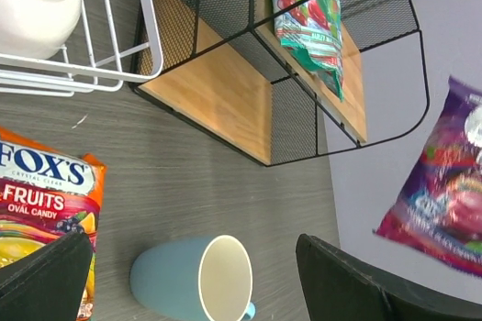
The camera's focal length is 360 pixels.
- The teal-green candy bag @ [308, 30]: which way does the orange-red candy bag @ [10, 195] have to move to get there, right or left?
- Right.
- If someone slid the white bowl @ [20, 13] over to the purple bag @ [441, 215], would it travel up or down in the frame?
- Down.
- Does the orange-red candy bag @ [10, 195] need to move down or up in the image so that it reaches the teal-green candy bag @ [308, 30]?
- Up.
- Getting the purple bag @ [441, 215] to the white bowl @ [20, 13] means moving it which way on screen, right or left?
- Left.
